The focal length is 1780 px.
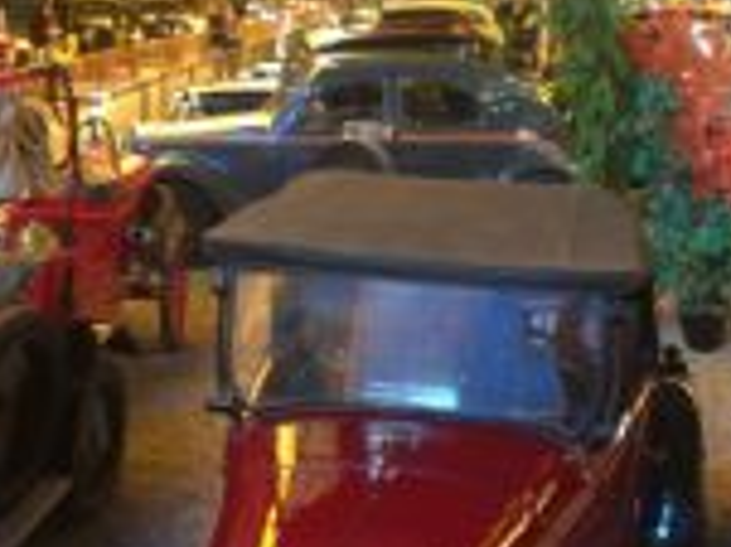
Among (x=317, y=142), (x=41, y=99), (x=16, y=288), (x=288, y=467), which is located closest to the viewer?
(x=288, y=467)

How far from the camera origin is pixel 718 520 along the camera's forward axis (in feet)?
22.2

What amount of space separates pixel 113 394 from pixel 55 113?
2559mm

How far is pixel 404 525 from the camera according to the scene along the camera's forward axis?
394 centimetres

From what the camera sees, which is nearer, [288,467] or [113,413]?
[288,467]

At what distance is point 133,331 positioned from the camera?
10521mm

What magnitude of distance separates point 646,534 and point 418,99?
23.0 feet

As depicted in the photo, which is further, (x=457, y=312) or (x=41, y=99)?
(x=41, y=99)

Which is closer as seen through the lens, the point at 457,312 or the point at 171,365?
the point at 457,312

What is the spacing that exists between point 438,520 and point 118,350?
596 centimetres

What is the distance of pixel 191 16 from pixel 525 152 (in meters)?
26.1

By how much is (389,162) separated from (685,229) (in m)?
2.53

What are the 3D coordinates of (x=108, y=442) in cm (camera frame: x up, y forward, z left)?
(-66, 708, 98)

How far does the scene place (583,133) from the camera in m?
10.0

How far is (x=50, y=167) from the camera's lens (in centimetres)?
893

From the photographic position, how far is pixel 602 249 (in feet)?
15.0

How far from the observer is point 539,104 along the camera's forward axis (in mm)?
11977

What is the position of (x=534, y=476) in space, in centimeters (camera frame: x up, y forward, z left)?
(-48, 422, -40)

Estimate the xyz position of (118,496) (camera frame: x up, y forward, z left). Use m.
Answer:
(-0.91, 7.41, 0.99)

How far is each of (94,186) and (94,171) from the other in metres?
0.41

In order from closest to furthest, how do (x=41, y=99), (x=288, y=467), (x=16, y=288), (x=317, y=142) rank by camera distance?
(x=288, y=467)
(x=16, y=288)
(x=41, y=99)
(x=317, y=142)

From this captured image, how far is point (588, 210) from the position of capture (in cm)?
509

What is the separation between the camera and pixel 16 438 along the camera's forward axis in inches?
250
